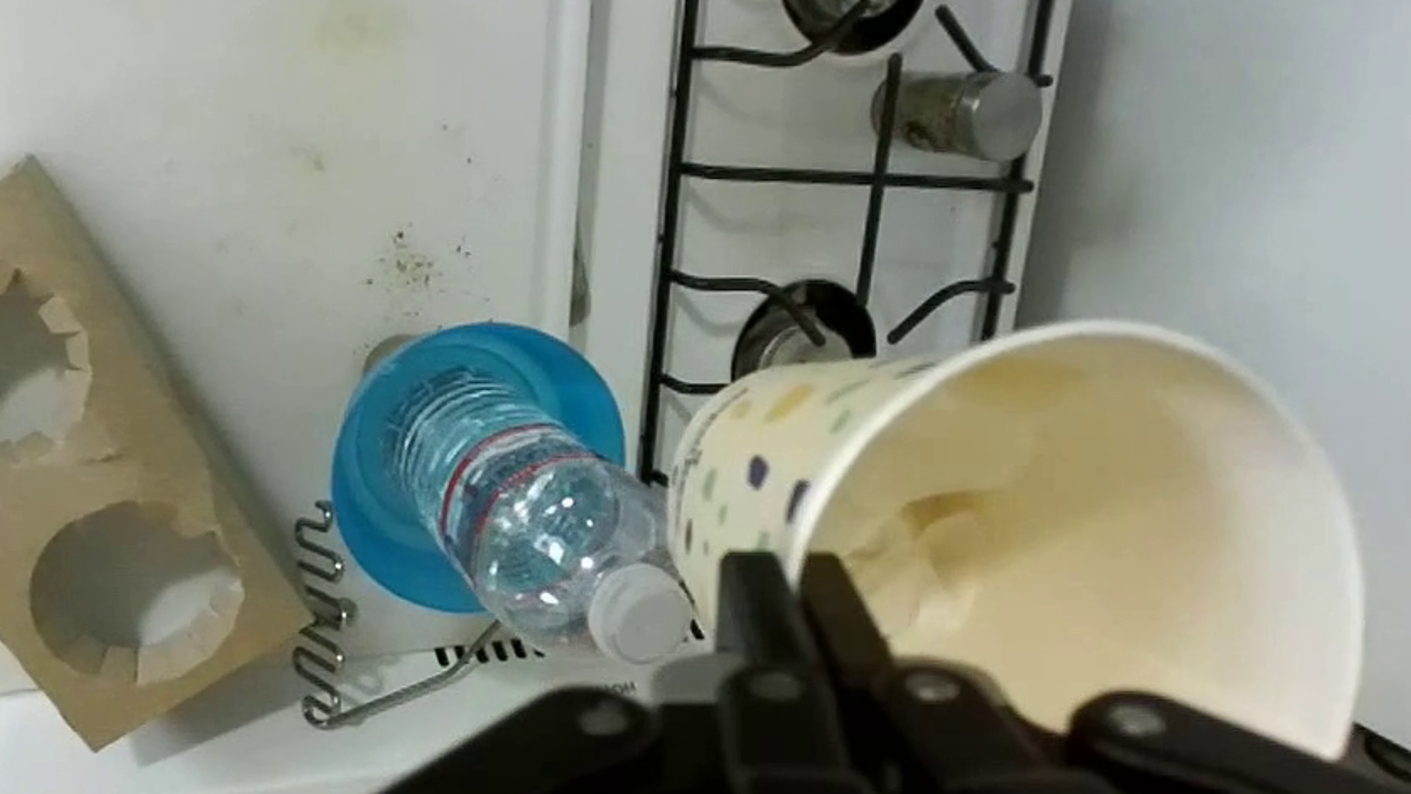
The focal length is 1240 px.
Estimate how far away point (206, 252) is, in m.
0.55
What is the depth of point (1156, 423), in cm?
19.6
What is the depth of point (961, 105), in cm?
65.3
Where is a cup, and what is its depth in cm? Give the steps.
Pixel: (1070, 499)
Opposite edges: (670, 482), (1358, 553)
Apparent size = sqrt((1358 - 670)**2 + (553 - 482)**2) = 692 px
Actual size ~ 11.1 cm
Distance from the camera = focal length * actual size / apparent size = 1240 * 11.1 / 692 = 19.9 cm
